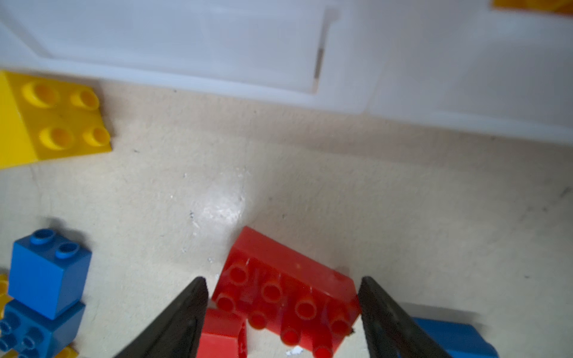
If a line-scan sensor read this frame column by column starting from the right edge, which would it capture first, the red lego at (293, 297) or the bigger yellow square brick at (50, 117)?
the red lego
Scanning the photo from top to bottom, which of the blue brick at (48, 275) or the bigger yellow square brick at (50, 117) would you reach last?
the blue brick
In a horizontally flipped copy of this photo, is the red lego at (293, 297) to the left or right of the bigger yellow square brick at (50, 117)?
left
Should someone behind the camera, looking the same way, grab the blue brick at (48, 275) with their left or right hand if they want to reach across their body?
right
